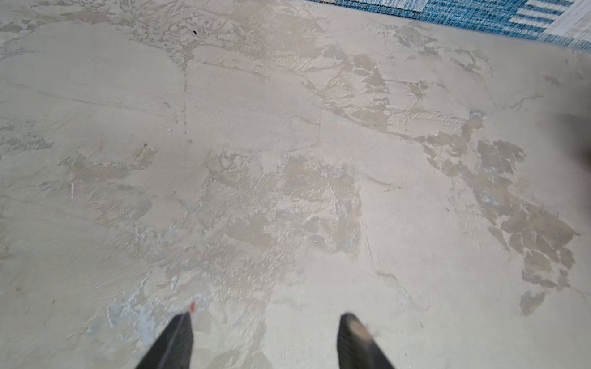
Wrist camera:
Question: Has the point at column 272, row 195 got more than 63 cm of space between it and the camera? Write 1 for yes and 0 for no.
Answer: 0

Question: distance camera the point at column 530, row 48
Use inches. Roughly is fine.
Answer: Estimated at 18 in.

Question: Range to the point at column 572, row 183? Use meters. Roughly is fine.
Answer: Close to 0.37 m.

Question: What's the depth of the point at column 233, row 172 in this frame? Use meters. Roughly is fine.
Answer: Estimated at 0.26 m.

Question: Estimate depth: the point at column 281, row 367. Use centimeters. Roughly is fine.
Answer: 22 cm.

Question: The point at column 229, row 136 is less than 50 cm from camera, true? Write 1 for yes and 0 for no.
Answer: 1

